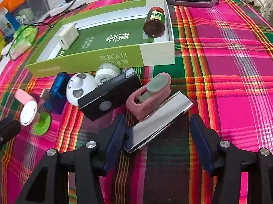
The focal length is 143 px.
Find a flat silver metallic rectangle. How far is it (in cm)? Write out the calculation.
Pixel: (160, 122)
Edges: (149, 114), (162, 131)
Size in the image = √((162 - 149)² + (131 - 114)²) = 21 px
Actual size ≈ 1.9 cm
Distance from the camera = focal length · actual size / size in the image = 143 · 1.9 / 21 = 12.9 cm
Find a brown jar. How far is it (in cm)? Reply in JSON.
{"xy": [155, 22], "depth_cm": 18.6}
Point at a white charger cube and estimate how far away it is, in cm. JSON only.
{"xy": [67, 36], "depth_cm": 21.4}
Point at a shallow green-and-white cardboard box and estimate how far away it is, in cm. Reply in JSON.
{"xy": [158, 55], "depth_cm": 16.0}
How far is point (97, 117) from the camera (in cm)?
13.4
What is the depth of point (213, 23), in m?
0.23
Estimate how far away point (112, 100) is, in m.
0.13
